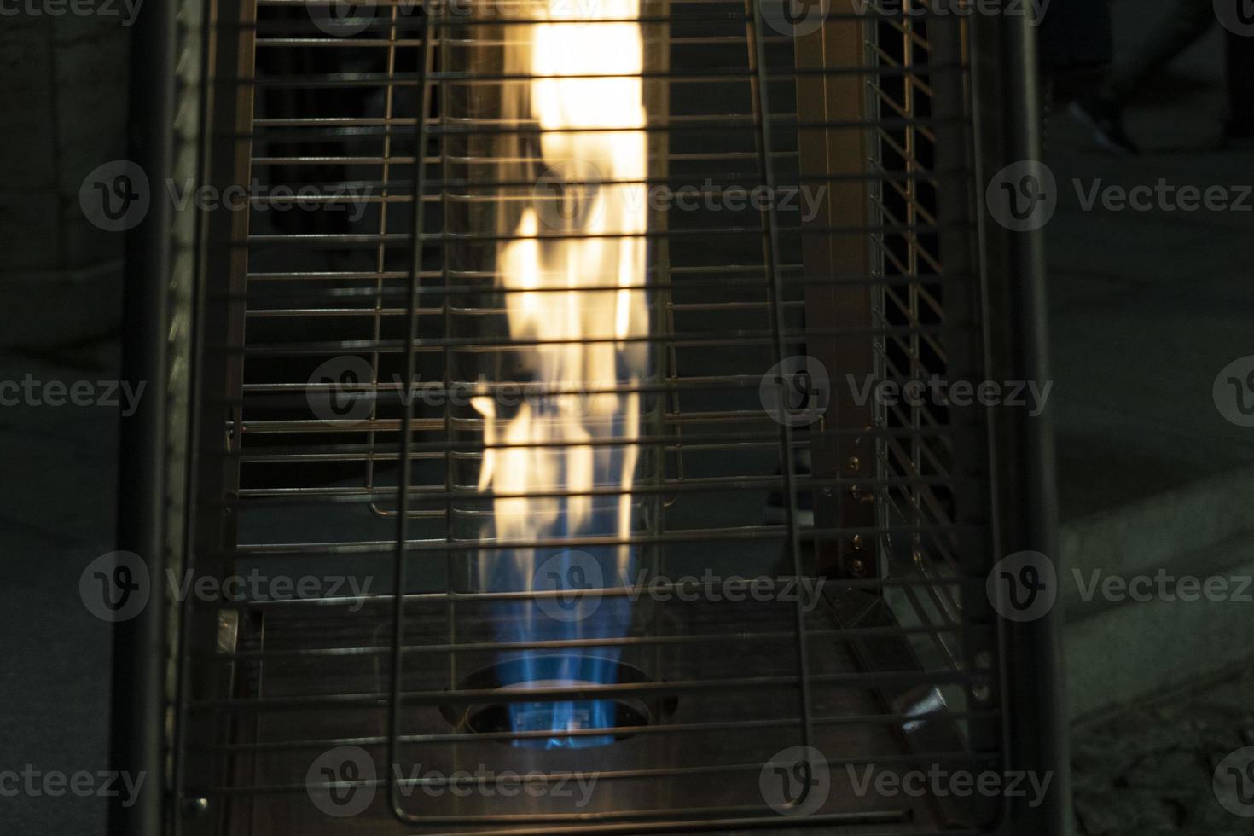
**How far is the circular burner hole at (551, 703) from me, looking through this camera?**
In this image, the depth of the circular burner hole at (551, 703) is roughly 1.3 meters.

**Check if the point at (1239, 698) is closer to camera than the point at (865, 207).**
no

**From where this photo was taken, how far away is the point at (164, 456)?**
The distance from the camera to the point at (164, 456) is 1.0 meters.

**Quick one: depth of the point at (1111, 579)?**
The image puts the point at (1111, 579) at a depth of 1.7 meters.

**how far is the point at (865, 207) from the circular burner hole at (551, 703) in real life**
The straight-line distance between the circular burner hole at (551, 703) and the point at (865, 207) is 0.3 meters.

